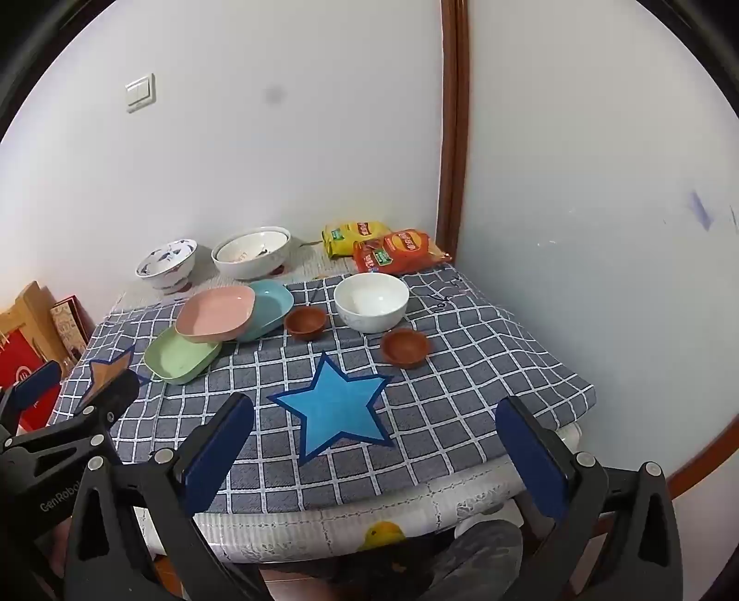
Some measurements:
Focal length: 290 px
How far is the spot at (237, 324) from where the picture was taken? Somewhere near 43 cm.
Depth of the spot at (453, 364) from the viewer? About 41 cm from the camera.
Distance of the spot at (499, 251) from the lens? That's 63 cm.
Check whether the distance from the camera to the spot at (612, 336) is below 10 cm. no
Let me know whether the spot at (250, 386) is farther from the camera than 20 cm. yes
